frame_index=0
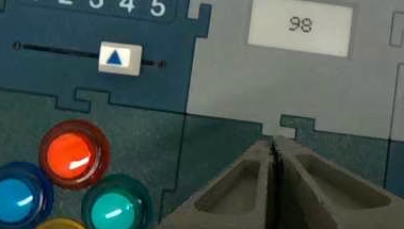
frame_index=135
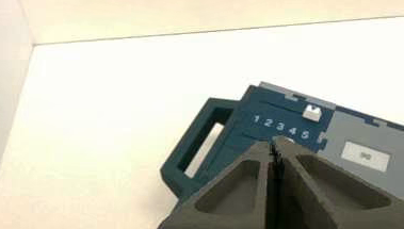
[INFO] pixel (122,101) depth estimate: 687 mm.
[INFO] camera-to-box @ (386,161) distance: 491 mm.
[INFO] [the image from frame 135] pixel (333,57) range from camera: 716 mm.
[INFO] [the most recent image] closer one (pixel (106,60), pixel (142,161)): Pixel (142,161).
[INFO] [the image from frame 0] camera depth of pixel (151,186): 227 mm.
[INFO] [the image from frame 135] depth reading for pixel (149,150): 627 mm.
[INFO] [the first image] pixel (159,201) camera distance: 228 mm.
